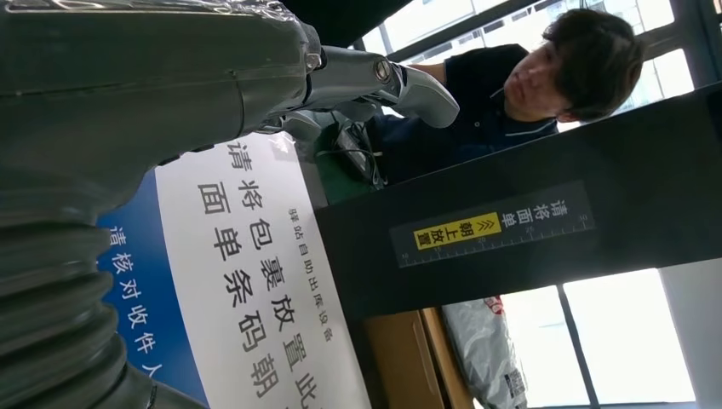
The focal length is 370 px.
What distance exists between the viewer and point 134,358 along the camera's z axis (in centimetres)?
21.7
